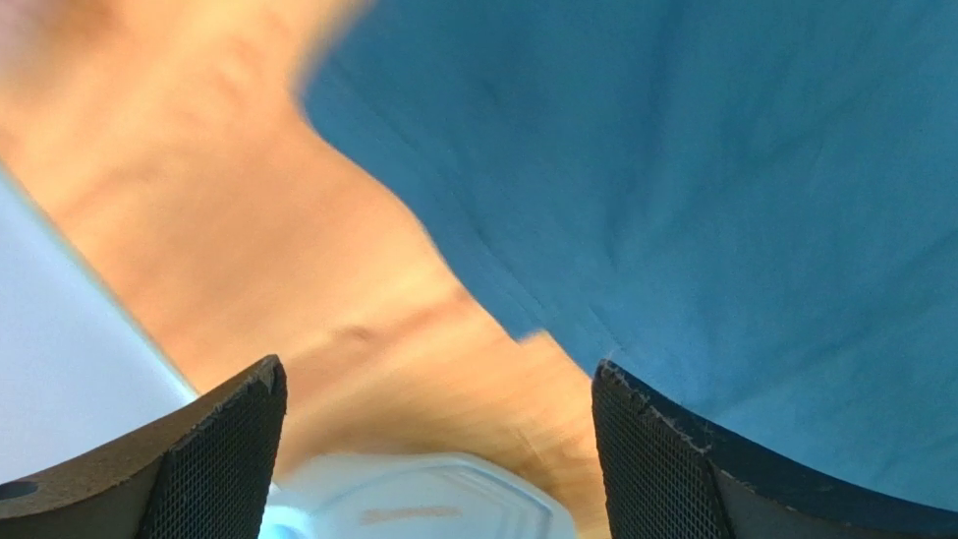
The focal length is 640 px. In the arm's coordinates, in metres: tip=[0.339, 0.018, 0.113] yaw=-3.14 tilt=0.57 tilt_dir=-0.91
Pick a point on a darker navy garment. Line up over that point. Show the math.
Darker navy garment: at (708, 131)
Where the gripper would land: (539, 238)
Gap right in the picture ≈ 0.051 m
Gap up in the picture ≈ 0.043 m
Picture right, in the arm's axes = (cos(yaw), sin(yaw)) = (cos(-3.14), sin(-3.14)) = (-1.000, -0.002)
Picture up, in the arm's axes = (-sin(yaw), cos(yaw)) = (0.002, -1.000)
Move = gap right × picture right + gap up × picture up = 0.051 × (-1.000, -0.002) + 0.043 × (0.002, -1.000) = (-0.051, -0.043) m
Goal = tip + move = (0.339, 0.018) + (-0.051, -0.043) = (0.288, -0.025) m
Length of the move = √((-0.051)² + (-0.043)²) = 0.067 m
Lined up already (within 0.02 m)? 0.067 ≥ 0.02, so no
